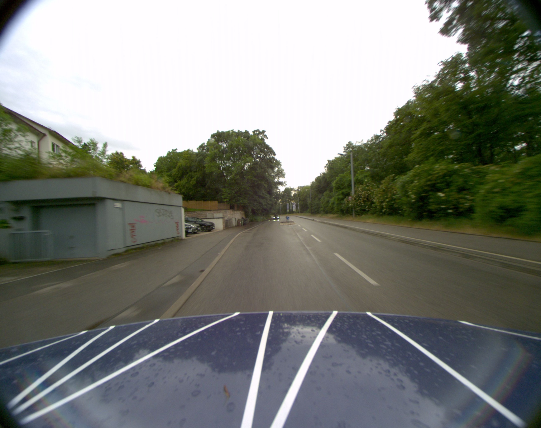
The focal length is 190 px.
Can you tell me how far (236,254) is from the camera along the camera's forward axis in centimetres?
822

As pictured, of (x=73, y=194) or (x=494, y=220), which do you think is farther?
(x=494, y=220)

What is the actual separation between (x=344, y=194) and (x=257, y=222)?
16.1m

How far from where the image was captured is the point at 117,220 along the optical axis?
25.7 ft

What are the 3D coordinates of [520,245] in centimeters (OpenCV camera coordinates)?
(739, 88, 566)

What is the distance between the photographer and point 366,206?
23073 mm

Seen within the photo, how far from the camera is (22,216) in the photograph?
723cm

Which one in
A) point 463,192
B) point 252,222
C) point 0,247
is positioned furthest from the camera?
point 252,222

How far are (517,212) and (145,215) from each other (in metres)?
15.9

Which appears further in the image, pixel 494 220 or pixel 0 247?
pixel 494 220

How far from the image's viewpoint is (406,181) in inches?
536

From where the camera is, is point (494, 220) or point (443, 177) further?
point (443, 177)

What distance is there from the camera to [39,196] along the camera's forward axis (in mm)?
6917

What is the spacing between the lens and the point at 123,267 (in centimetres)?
639

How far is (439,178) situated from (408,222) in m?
3.17

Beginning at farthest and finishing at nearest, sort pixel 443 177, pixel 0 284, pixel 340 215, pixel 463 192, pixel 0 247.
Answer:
pixel 340 215, pixel 443 177, pixel 463 192, pixel 0 247, pixel 0 284

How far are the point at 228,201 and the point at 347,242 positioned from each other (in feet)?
98.5

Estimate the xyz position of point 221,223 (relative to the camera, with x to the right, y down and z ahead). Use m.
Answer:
(-5.67, 0.84, 21.57)

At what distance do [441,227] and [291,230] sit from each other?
8.98 metres

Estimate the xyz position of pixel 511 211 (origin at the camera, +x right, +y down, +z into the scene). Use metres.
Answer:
(9.07, -0.16, 7.17)

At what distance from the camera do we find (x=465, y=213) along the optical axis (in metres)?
10.6

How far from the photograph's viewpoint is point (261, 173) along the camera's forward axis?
31.4 m

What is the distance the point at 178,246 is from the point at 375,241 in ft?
33.1
